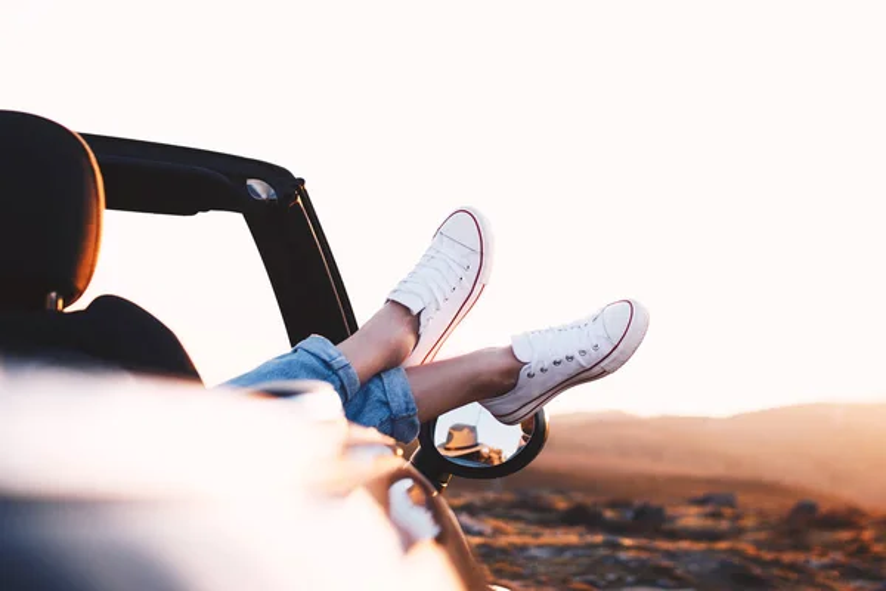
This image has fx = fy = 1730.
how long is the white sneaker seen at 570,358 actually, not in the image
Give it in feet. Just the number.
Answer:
1
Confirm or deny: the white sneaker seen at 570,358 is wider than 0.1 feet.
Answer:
yes
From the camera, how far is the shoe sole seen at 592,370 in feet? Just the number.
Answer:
9
